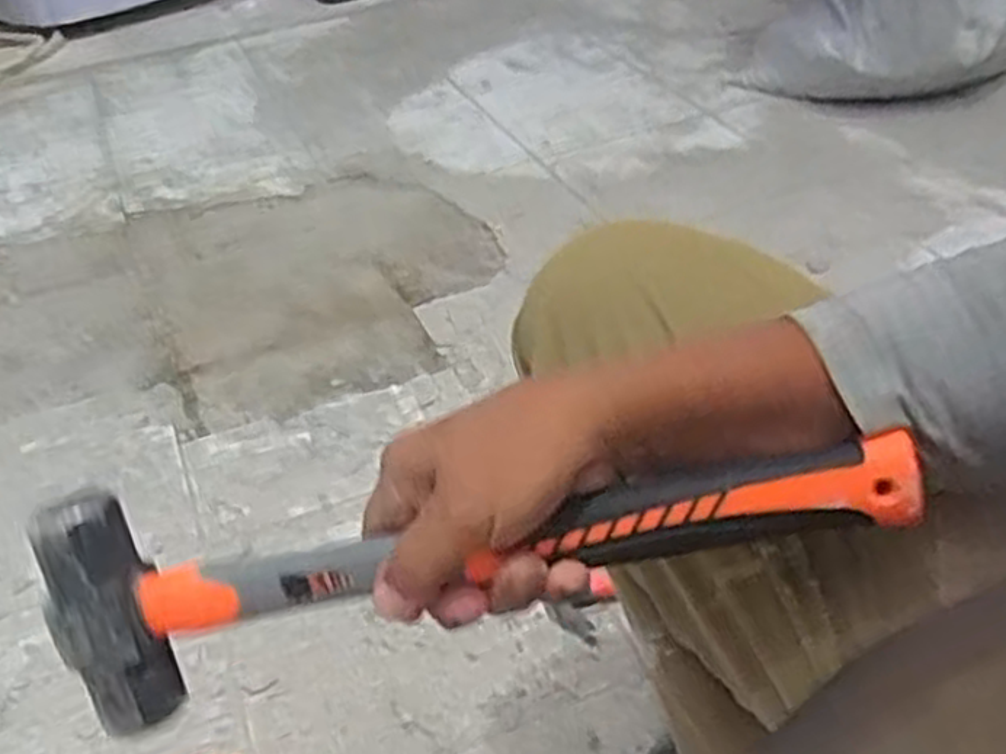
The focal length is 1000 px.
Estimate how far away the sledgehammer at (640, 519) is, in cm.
41.7
